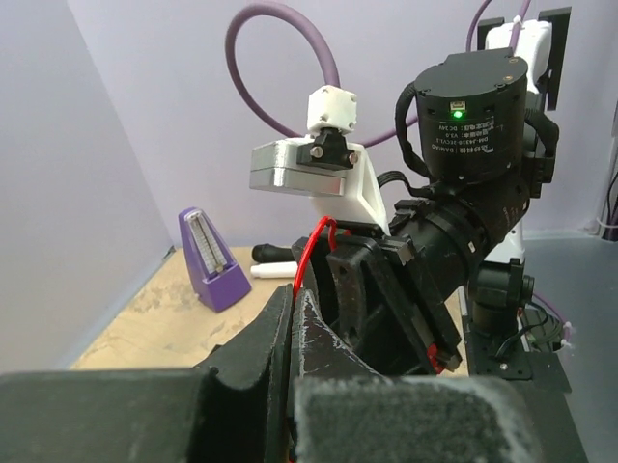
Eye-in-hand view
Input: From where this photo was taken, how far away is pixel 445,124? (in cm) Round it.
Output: Approximately 20 cm
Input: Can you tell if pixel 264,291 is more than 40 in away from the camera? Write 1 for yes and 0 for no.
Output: 0
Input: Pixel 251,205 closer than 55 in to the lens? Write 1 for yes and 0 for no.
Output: 1
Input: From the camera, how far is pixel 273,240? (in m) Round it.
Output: Approximately 0.97 m
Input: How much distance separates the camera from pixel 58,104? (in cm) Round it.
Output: Approximately 74 cm
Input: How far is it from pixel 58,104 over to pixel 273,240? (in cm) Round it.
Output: Approximately 54 cm
